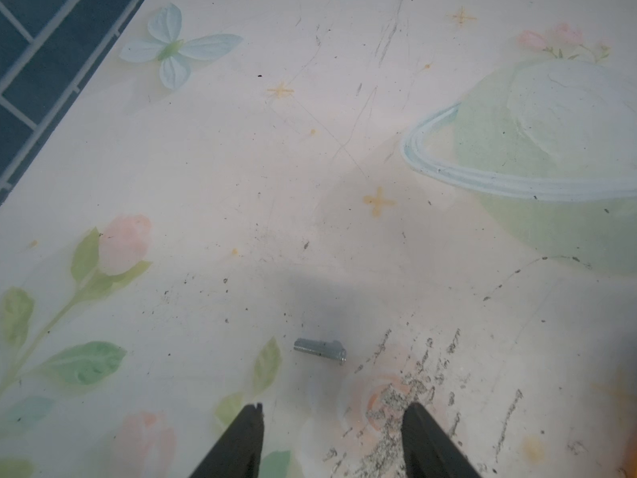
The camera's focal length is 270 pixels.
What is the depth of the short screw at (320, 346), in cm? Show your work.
Actual size ~ 3.3 cm
Edges: (296, 339), (346, 354)
Apparent size = sqrt((346 - 296)**2 + (354 - 339)**2) = 52 px
Distance = focal length * actual size / apparent size = 270 * 3.3 / 52 = 17.1 cm
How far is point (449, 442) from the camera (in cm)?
7.1
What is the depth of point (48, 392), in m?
0.17
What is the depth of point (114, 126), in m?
0.23
